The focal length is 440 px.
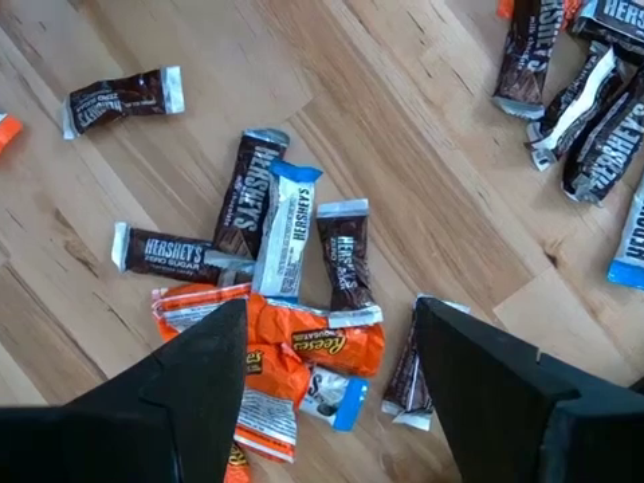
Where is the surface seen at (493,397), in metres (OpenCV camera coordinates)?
(0.028, 0.026, 0.074)

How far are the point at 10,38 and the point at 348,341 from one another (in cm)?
28.7

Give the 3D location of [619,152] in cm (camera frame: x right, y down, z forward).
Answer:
(17.0, -5.1, 25.8)

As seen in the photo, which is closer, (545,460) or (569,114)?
(545,460)

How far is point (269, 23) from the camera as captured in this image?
0.27 m

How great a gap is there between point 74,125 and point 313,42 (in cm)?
15.5

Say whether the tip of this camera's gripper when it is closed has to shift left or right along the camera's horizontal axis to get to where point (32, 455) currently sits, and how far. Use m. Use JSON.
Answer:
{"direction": "left", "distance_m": 0.028}

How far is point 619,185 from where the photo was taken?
0.27 meters

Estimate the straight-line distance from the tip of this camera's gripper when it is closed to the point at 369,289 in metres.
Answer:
0.16

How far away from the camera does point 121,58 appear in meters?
0.27

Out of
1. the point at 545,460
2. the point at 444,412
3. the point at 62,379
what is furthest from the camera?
the point at 62,379

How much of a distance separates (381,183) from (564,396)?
0.708 feet

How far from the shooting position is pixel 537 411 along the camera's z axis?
63 millimetres

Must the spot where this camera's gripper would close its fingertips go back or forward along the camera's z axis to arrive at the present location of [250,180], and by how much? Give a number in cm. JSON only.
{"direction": "forward", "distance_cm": 14.9}

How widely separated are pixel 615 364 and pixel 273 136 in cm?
25.1

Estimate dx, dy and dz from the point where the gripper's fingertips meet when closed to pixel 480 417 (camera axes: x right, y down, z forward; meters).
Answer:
(0.024, 0.012, -0.032)

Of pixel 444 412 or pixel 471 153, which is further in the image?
pixel 471 153

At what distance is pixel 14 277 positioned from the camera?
0.893 ft

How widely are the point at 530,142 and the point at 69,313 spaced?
1.006 feet

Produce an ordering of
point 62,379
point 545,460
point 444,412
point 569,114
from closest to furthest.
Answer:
point 545,460 < point 444,412 < point 569,114 < point 62,379

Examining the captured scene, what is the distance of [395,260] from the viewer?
0.894ft

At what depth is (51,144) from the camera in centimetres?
26.9

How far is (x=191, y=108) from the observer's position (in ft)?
0.88

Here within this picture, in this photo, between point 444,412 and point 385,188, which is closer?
point 444,412

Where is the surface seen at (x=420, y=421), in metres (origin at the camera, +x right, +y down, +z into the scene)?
(0.060, 0.111, 0.270)

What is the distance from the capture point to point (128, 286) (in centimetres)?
27.3

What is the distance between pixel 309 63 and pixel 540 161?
0.494 ft
